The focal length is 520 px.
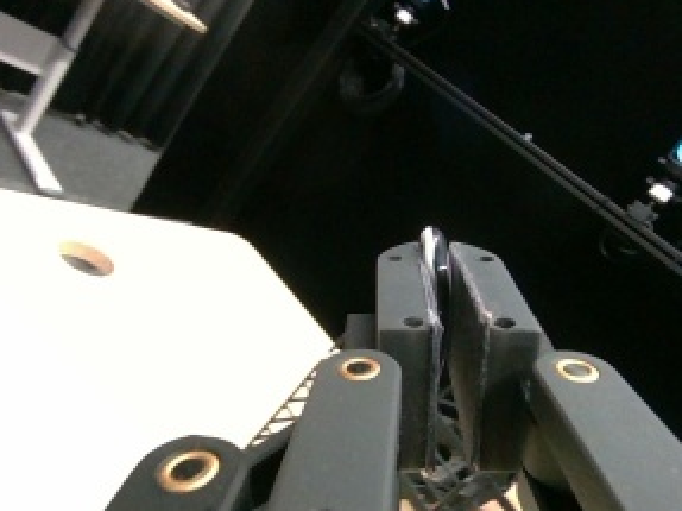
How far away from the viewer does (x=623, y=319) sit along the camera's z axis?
113.5 centimetres

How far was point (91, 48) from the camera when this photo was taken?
2.167 metres

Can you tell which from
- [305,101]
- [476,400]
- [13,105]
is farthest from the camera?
[13,105]

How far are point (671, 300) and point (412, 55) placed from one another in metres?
0.945

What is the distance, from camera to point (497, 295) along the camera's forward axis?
85mm

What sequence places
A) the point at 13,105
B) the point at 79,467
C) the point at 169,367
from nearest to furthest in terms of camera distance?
the point at 79,467 → the point at 169,367 → the point at 13,105

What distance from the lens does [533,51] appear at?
4.326 ft

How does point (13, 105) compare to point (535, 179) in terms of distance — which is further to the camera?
point (13, 105)

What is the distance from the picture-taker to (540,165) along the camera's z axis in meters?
1.219

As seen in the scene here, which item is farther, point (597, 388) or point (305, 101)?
point (305, 101)

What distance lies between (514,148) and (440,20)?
19.45 inches

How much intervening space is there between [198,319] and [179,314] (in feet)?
0.061

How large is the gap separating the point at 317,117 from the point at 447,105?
1.501 ft

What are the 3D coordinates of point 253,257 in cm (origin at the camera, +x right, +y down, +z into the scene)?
(-11.0, 0.3, 67.1)

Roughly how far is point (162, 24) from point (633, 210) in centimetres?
200.5

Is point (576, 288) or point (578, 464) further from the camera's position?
point (576, 288)

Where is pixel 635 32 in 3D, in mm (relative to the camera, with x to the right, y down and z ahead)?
(715, -543, 1180)

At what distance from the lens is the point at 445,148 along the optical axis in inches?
56.18

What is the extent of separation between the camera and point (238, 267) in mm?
622

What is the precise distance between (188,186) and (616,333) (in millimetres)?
1289

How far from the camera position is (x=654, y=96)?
3.749ft

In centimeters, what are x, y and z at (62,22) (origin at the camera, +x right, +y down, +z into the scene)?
(-99.7, -84.1, 194.7)

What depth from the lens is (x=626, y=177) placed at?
116.0 centimetres
